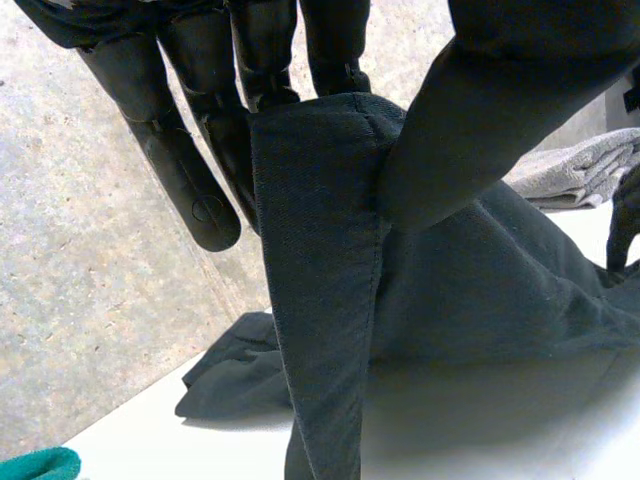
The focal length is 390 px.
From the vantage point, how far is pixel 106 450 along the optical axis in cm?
50.5

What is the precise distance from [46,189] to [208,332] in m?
0.333

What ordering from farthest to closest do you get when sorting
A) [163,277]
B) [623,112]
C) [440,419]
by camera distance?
[623,112], [163,277], [440,419]

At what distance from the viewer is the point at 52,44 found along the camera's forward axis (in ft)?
1.846

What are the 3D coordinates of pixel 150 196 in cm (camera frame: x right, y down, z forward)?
(-27.7, -7.6, 63.5)

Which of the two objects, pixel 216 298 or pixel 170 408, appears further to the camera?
pixel 216 298

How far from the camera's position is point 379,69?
879 mm

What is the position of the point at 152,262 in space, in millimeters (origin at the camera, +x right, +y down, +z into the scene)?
(-275, 31, 638)

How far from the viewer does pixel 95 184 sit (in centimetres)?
59.4

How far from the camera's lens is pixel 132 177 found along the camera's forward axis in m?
0.621

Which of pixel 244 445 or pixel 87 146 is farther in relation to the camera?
pixel 87 146

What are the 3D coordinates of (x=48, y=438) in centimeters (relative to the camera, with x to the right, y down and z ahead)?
(-39.8, 28.5, 56.8)

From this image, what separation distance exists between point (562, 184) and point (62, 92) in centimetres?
74.0

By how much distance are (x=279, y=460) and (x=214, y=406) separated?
0.144 m

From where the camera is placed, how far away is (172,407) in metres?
0.538

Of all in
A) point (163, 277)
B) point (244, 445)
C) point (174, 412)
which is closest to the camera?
point (244, 445)

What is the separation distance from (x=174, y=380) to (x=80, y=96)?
0.457m

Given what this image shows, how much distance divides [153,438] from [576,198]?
661 mm

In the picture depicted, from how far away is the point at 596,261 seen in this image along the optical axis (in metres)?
0.440

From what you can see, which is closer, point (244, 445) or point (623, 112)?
point (244, 445)

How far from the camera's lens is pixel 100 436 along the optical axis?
0.550 m

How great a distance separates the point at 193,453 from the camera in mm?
422

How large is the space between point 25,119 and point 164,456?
491 millimetres
